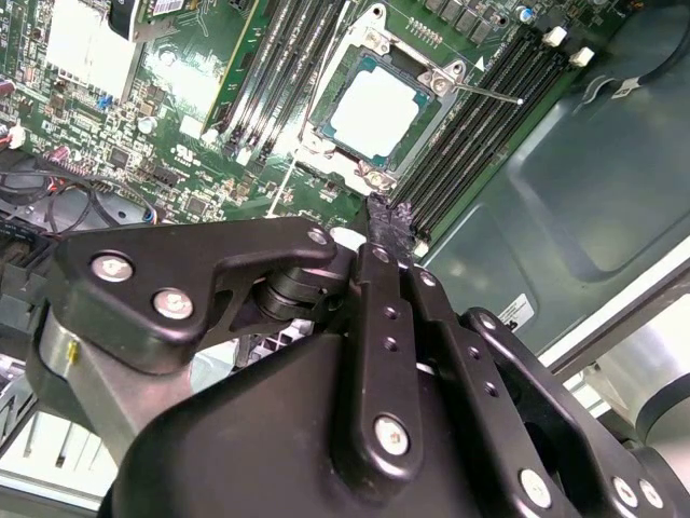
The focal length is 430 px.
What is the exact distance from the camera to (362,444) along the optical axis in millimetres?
58

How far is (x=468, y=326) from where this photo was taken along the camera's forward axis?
0.381 feet

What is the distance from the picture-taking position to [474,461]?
7.1cm

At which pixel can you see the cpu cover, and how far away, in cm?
(433,85), 25.2 cm

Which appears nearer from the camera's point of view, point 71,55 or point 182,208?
point 71,55

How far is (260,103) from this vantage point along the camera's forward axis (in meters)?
0.26

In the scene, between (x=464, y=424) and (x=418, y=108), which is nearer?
(x=464, y=424)

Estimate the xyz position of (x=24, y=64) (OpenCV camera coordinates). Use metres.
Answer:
(-0.191, -0.115, 0.254)

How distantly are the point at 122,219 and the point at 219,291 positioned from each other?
0.918 feet

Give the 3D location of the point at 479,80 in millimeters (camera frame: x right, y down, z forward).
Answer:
(80, -104, 251)

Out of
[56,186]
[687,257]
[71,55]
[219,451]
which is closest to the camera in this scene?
[219,451]

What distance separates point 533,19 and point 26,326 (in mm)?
346

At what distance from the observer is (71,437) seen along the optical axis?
542mm

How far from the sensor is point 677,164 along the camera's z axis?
0.546 ft

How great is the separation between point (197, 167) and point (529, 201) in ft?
0.69

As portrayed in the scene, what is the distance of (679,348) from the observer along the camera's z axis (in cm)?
29.2

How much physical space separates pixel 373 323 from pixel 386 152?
0.20 m

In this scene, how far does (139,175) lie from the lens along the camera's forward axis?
11.53 inches
